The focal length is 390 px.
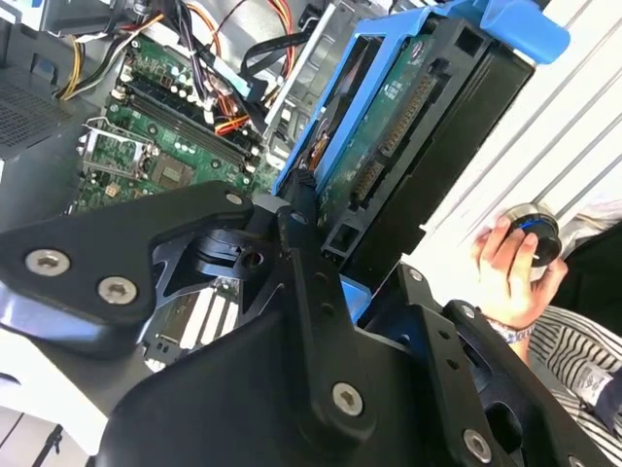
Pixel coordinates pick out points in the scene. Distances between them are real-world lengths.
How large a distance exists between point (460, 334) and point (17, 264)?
0.105m

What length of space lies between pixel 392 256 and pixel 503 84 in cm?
5.5

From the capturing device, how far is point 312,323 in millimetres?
74

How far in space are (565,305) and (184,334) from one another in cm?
75.9

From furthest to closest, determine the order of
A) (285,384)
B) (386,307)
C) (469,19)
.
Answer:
(386,307) → (469,19) → (285,384)

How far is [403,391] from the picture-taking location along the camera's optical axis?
79 millimetres

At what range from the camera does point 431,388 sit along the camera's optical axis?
75 millimetres

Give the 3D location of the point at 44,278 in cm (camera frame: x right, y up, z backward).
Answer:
(-4.2, -0.7, -6.0)

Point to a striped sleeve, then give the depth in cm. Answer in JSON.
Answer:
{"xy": [573, 351], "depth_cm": 69.7}

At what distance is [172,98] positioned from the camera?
0.387 metres

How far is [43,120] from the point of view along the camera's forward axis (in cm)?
34.7

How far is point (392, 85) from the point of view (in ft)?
0.383

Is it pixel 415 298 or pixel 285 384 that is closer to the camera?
pixel 285 384

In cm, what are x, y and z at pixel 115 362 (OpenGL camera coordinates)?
(-3.3, -2.2, -6.4)

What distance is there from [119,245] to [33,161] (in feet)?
1.094

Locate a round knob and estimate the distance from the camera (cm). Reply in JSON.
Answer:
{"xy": [536, 230], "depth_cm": 44.5}

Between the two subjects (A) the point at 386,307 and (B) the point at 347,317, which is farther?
(A) the point at 386,307

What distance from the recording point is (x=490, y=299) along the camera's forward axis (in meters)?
0.486

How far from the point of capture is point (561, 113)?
0.413 metres
